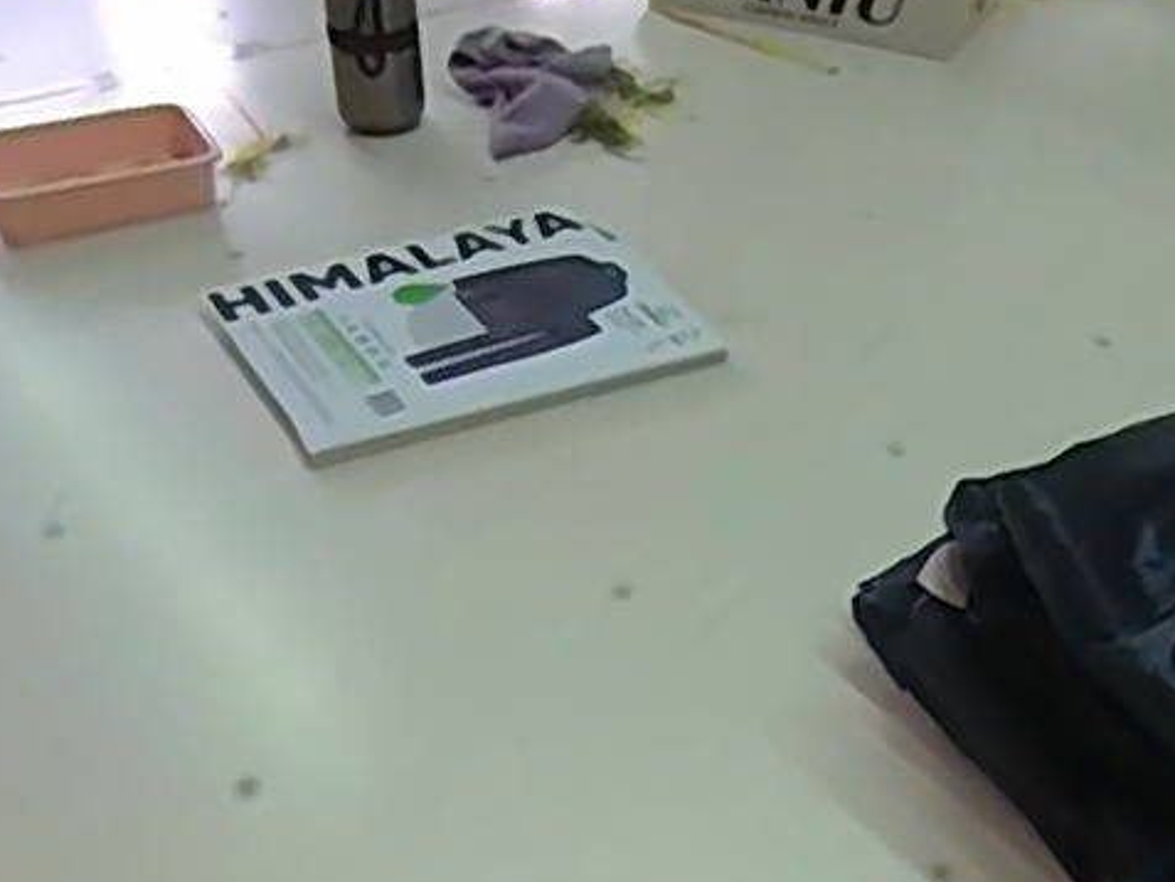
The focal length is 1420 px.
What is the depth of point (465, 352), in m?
0.979
